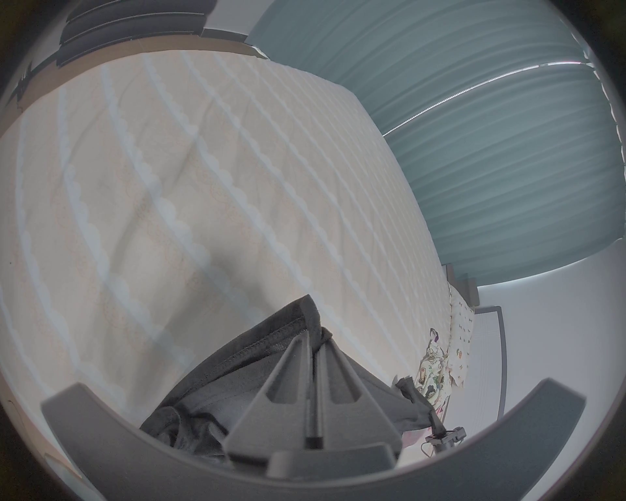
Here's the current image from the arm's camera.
- Tell me by how much the spot at pixel x=366, y=311 is farther from the camera than the spot at pixel x=237, y=328. I need it in millimetres.
= 153
- Using depth, how far is the spot at pixel x=271, y=108 from the spot at pixel x=274, y=262 (millimetres)?
= 308
- quick q: the spot at pixel x=274, y=262 farther from cam than the spot at pixel x=358, y=291? Write 1 for yes and 0 for no.
= 0
- Report the depth value at the spot at pixel x=368, y=137. I need it in millimetres.
= 631
- Let me know the depth of the spot at pixel x=189, y=266. I need it in millimetres.
= 141
